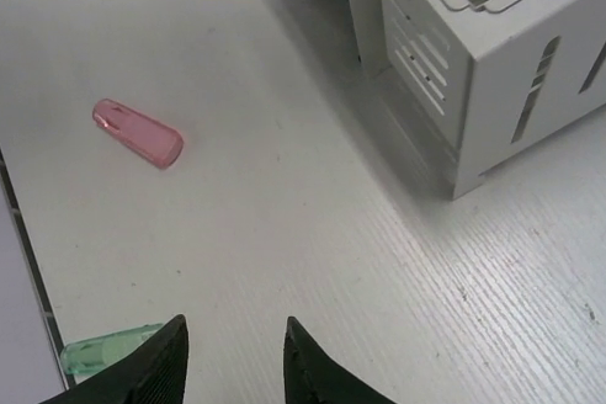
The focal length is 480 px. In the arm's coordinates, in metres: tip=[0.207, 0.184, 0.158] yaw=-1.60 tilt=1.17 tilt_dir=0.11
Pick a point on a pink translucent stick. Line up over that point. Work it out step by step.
Pink translucent stick: at (138, 133)
Spot straight below the gripper: (319, 365)
Error right in the picture ≈ -0.127 m
Error up in the picture ≈ 0.169 m
Picture right, in the arm's axes = (cos(yaw), sin(yaw)) = (cos(-1.60), sin(-1.60)) = (-0.029, -1.000)
Picture up, in the arm's axes = (-sin(yaw), cos(yaw)) = (1.000, -0.029)
Move = error right × picture right + error up × picture up = -0.127 × (-0.029, -1.000) + 0.169 × (1.000, -0.029) = (0.173, 0.122) m
New position = tip + move = (0.207, 0.184) + (0.173, 0.122) = (0.380, 0.306) m
Distance to move = √(0.173² + 0.122²) = 0.212 m
Lined up before the move (within 0.02 m)? 0.212 ≥ 0.02, so no
